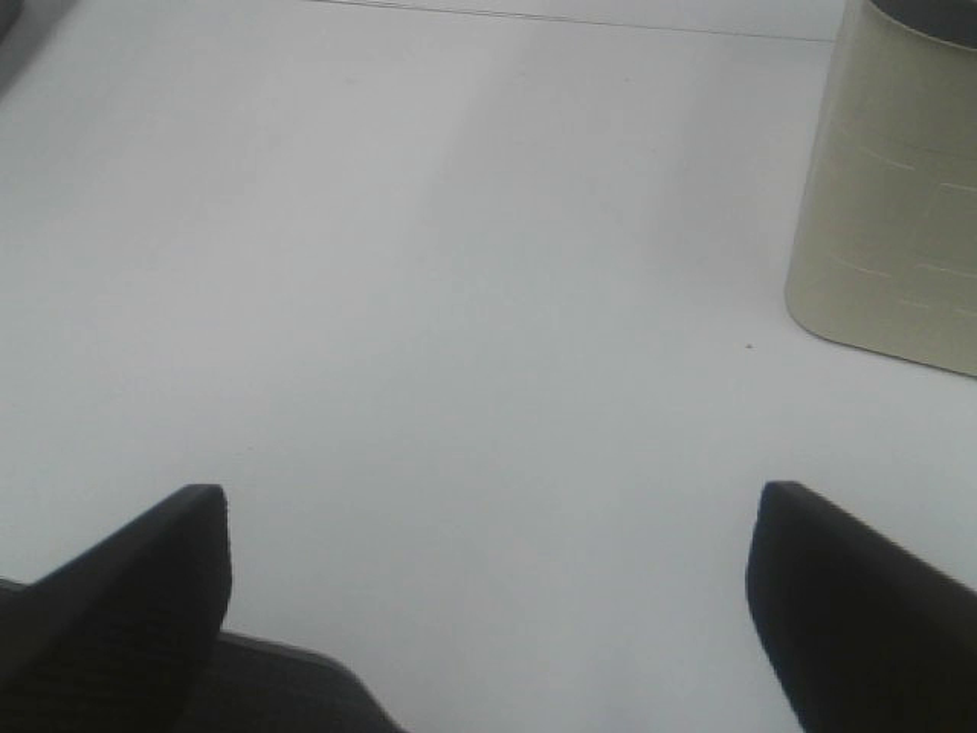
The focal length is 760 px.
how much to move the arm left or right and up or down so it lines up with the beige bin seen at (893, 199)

195 millimetres right and 5 millimetres up.

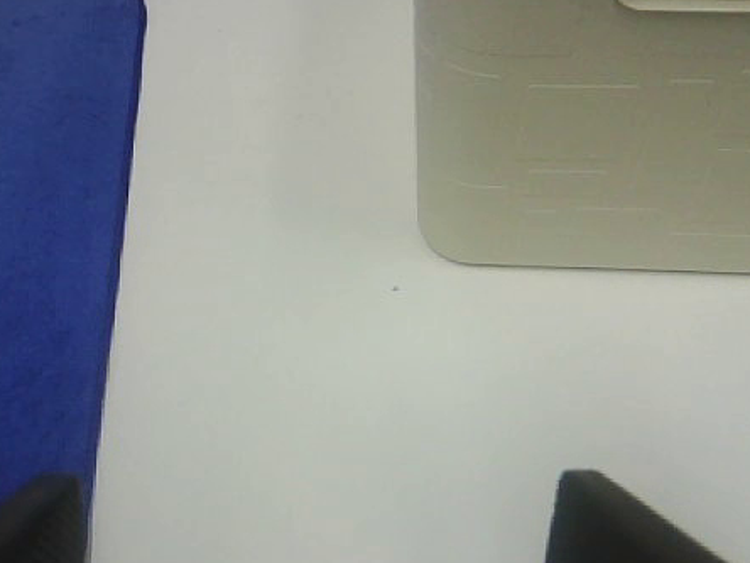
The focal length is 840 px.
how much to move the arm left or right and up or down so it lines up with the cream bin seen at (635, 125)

151 millimetres right and 15 millimetres up.

